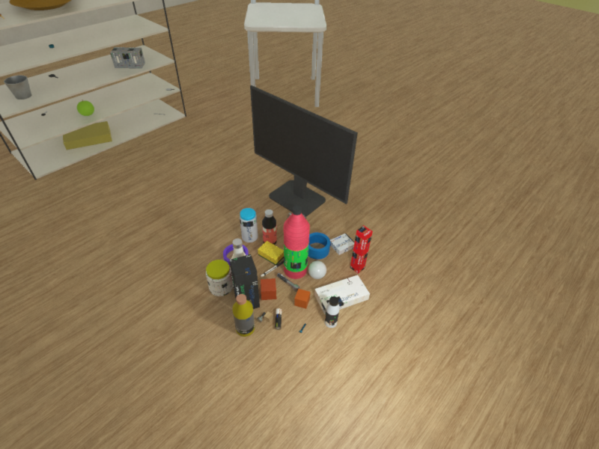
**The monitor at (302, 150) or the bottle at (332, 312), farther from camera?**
The monitor is the farther one.

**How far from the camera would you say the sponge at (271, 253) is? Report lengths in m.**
Close to 1.50 metres.

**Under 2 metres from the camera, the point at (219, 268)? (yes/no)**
Yes

